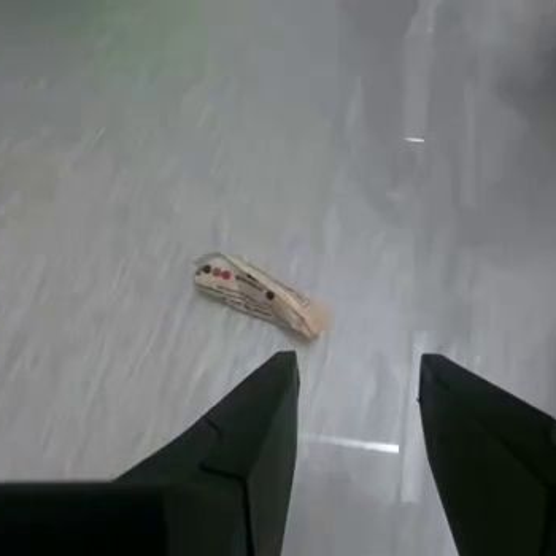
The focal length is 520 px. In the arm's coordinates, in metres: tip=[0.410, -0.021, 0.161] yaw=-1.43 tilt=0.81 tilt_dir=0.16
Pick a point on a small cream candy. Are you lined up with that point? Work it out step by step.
Small cream candy: pixel (231, 278)
Where the gripper would land if lowered vertically: (341, 468)
Offset right in the image ≈ -0.057 m
Offset up in the image ≈ 0.094 m
Image right, in the arm's axes = (cos(yaw), sin(yaw)) = (cos(-1.43), sin(-1.43)) = (0.140, -0.990)
Image up, in the arm's axes = (-sin(yaw), cos(yaw)) = (0.990, 0.140)
Move = offset right × image right + offset up × image up = -0.057 × (0.140, -0.990) + 0.094 × (0.990, 0.140) = (0.085, 0.070) m
Target = tip + move = (0.410, -0.021) + (0.085, 0.070) = (0.495, 0.049) m
Length of the move = √(0.085² + 0.070²) = 0.110 m
Lined up (within 0.02 m)? 0.110 ≥ 0.02, so no
